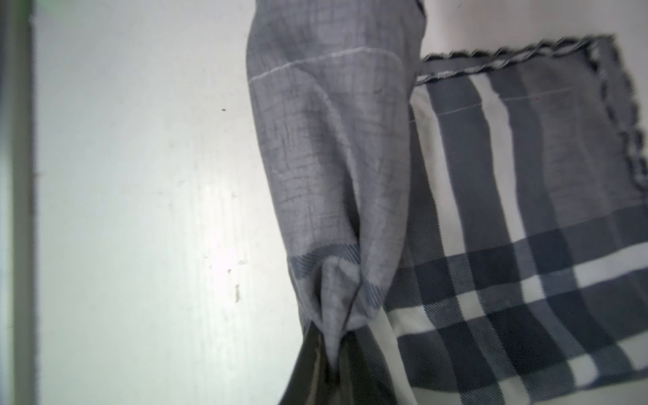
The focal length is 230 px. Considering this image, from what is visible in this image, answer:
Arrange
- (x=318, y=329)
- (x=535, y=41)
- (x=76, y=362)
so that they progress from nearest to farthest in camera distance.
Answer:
(x=318, y=329) → (x=76, y=362) → (x=535, y=41)

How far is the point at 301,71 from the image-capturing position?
0.079m

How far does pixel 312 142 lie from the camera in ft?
0.263

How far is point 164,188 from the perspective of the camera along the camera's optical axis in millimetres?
142

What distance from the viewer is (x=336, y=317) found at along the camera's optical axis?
0.075 m

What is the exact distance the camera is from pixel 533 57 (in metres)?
0.163

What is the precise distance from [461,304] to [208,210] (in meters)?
0.172

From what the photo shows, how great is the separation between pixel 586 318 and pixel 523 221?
67 millimetres

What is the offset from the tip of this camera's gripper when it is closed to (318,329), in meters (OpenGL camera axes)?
(-0.002, 0.008, 0.014)

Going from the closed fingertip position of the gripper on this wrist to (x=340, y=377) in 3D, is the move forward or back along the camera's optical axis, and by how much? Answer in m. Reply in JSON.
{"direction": "back", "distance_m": 0.034}

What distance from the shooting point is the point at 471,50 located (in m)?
0.157

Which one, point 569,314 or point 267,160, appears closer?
point 267,160

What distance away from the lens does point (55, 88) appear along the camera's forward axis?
14.4 centimetres

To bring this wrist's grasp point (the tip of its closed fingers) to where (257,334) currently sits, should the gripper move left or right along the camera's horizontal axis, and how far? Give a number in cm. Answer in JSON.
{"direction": "left", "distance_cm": 4.0}

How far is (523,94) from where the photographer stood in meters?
0.160

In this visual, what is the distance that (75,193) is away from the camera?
140 millimetres

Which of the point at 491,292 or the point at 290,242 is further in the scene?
the point at 491,292

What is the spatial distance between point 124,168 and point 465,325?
23.6 centimetres

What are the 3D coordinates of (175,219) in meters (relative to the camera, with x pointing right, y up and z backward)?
(-0.092, -0.010, -0.141)

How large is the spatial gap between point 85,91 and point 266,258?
0.152m

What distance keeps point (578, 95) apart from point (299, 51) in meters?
0.210

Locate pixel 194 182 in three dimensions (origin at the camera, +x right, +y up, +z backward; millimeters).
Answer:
(-81, 12, -143)

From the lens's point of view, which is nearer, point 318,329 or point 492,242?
point 318,329

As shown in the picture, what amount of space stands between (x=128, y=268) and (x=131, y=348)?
44 millimetres

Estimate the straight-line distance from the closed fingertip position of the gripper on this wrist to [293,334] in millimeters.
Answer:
52

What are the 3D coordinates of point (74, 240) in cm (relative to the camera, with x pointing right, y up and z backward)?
(-15.1, -2.2, -13.7)

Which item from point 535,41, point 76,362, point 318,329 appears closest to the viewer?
point 318,329
